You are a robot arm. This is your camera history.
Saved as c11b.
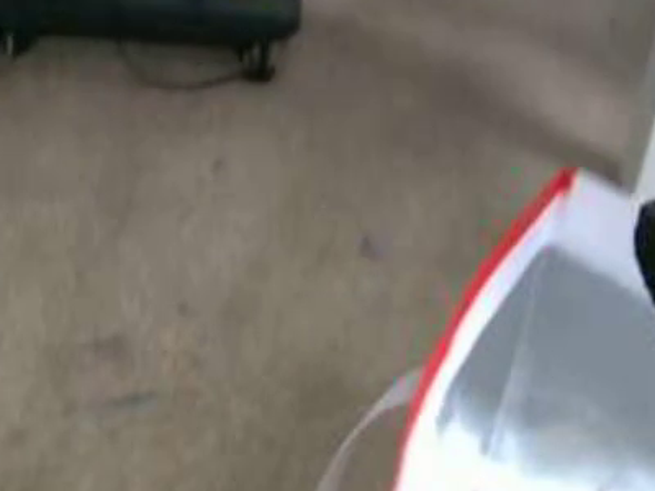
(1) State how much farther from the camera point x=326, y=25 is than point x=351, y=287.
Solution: 35.7 cm
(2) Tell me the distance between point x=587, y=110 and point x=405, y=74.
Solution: 22.7 cm
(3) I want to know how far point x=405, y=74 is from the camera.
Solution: 104.7 cm
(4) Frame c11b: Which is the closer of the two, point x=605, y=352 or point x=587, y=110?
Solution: point x=605, y=352
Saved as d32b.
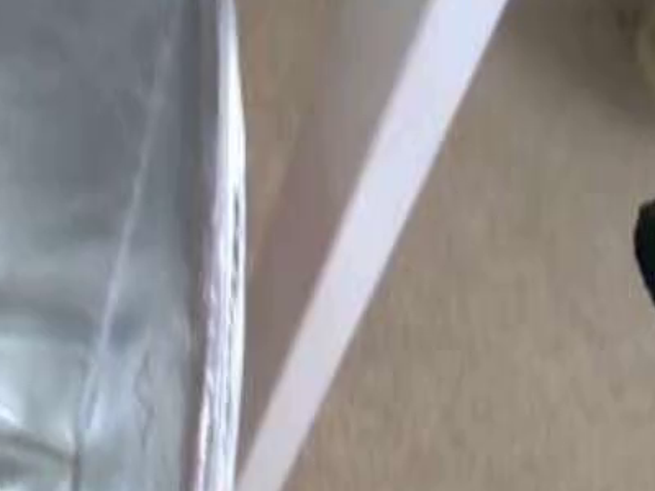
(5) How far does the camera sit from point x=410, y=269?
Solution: 58.5 cm
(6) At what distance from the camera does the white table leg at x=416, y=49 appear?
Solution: 22.7 cm
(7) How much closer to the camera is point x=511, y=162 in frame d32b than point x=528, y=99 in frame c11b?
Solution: 35.5 cm
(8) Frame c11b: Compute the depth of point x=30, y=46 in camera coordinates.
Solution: 99.7 cm
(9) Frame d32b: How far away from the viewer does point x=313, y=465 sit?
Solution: 48.4 cm
